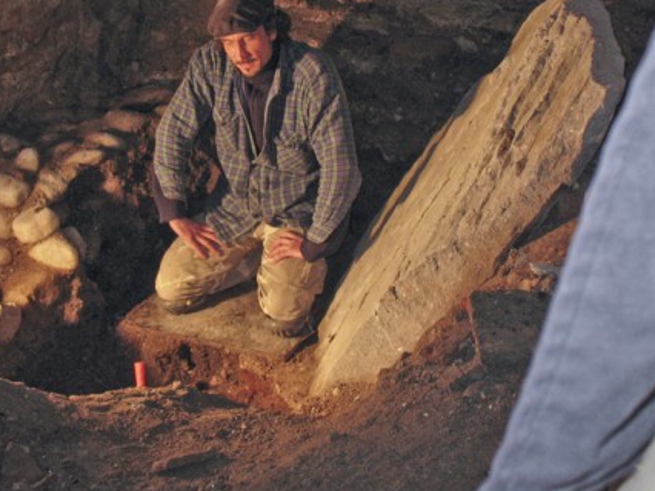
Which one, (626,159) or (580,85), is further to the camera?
(580,85)

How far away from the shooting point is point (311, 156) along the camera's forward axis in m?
4.47

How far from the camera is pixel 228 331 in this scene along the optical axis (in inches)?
195

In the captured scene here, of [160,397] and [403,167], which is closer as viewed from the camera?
[160,397]

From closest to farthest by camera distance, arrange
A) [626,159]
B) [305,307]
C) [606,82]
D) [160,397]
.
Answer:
1. [626,159]
2. [606,82]
3. [160,397]
4. [305,307]

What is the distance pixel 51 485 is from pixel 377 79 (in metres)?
3.14

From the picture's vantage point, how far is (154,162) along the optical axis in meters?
4.68

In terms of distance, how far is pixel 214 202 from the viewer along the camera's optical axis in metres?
4.90

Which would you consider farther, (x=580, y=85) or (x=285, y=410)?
(x=285, y=410)

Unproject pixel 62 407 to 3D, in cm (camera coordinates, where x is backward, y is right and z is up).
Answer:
(-354, -105, -64)

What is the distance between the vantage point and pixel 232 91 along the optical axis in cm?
426

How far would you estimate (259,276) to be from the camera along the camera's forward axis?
4887 millimetres

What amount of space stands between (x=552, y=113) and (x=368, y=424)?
4.59ft

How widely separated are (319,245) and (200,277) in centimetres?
84

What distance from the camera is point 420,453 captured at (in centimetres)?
292

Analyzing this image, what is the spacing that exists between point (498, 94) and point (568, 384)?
3.22 metres

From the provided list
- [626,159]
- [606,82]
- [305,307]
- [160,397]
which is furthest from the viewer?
[305,307]

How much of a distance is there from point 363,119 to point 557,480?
4.23 meters

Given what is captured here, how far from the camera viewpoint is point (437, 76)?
522 cm

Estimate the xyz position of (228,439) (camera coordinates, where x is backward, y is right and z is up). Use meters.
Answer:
(-3.53, -0.39, -0.76)

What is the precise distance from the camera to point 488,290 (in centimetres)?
352

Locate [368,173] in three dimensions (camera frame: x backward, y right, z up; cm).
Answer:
(-510, 23, 42)

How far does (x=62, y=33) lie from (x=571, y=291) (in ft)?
15.3
